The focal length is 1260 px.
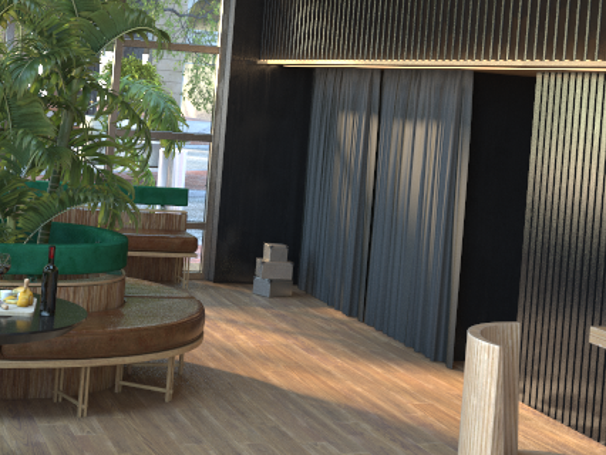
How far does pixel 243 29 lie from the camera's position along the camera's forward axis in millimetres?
11376

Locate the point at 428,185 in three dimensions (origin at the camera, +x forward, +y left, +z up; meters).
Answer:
(9.07, -0.90, 0.31)

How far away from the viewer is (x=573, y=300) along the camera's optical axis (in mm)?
7374

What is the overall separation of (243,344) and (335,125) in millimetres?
2693

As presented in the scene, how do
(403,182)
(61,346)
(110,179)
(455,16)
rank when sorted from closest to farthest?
(61,346)
(455,16)
(110,179)
(403,182)

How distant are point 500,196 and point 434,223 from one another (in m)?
0.50

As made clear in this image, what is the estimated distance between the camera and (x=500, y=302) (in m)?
9.06

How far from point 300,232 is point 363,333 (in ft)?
7.39

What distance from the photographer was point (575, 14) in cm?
654

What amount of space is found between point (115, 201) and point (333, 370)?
1948 mm

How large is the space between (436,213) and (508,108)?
900 mm

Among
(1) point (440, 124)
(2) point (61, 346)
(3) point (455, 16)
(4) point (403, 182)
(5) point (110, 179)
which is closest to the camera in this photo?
(2) point (61, 346)

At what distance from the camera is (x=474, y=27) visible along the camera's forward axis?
7.57 meters

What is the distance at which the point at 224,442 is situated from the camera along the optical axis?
21.2 feet

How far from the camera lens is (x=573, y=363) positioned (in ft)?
24.2

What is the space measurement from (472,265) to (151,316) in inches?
108

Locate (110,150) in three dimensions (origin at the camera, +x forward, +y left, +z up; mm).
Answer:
(11277, 1732, 698)

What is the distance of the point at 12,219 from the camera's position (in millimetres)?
7437

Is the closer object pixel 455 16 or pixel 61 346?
pixel 61 346

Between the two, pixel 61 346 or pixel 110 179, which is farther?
pixel 110 179

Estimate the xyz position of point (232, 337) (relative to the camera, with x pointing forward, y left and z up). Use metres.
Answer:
(9.16, 0.51, -0.78)

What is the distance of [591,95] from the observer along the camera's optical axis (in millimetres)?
7246
